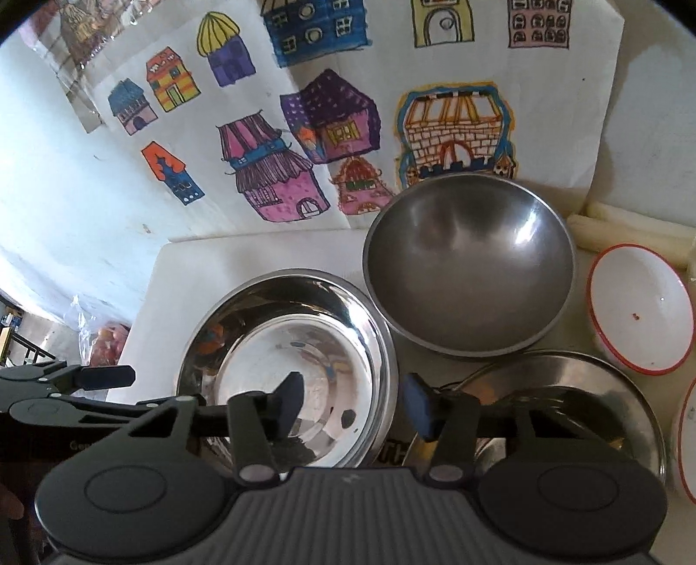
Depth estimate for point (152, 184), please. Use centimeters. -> 27 cm
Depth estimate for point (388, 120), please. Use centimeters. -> 18 cm
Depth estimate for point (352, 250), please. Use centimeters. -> 27 cm
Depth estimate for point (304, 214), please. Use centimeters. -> 28 cm
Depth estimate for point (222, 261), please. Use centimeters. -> 31 cm
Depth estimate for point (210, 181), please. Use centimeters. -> 26 cm
